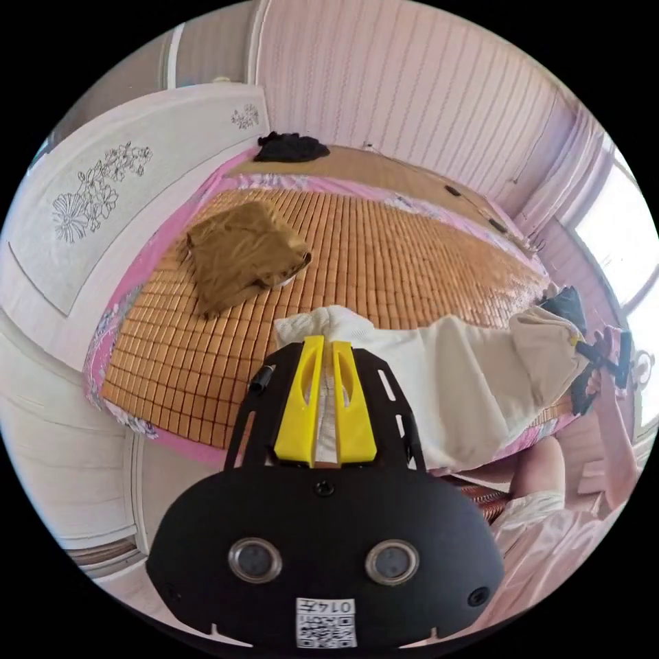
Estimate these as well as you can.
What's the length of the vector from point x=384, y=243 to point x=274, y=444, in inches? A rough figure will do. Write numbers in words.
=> Twenty-four inches
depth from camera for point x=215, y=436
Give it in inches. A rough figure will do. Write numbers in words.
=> Eleven inches
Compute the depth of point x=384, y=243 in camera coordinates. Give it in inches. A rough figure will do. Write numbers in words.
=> Twenty-one inches
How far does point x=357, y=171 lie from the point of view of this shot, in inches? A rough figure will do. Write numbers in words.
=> Thirty-three inches
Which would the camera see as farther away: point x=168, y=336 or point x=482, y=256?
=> Point x=482, y=256
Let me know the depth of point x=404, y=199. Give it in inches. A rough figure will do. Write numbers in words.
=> Twenty-nine inches
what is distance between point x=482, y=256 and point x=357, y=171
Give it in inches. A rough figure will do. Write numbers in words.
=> Thirty-one inches
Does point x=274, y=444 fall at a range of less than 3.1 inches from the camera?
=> Yes
